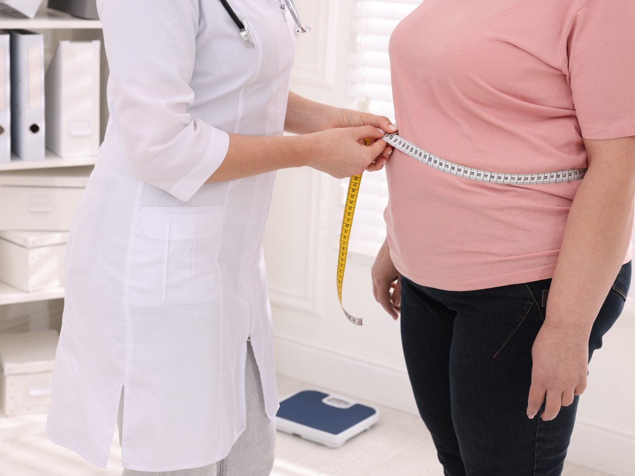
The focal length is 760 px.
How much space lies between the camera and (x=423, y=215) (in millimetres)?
1274

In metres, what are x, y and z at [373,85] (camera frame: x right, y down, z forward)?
(0.20, -0.54, 2.68)

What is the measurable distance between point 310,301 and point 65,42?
130cm

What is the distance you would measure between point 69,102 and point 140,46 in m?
1.49

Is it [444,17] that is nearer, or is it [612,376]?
[444,17]

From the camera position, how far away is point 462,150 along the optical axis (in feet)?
3.97

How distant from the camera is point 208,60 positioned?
1.18 m

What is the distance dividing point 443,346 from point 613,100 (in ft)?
1.75

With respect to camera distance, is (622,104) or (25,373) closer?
(622,104)

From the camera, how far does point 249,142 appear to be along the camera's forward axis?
1.23 meters

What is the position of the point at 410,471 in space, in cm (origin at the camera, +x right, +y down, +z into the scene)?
(29, 74, 240)

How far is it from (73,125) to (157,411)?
1.48 m

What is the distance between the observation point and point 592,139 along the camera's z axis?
1091 millimetres

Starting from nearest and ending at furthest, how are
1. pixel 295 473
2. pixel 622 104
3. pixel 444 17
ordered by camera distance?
pixel 622 104
pixel 444 17
pixel 295 473

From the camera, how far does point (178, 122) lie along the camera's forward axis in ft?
3.70

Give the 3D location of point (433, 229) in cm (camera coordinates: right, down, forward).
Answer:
(19, -1, 126)

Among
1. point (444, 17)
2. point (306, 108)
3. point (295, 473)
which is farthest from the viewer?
point (295, 473)

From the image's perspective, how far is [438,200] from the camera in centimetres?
124

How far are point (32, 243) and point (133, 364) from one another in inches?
54.4

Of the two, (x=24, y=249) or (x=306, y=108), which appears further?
(x=24, y=249)

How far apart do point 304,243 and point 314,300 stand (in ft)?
0.74

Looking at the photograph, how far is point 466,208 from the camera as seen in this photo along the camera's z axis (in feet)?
3.99

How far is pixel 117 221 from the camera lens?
4.11 feet
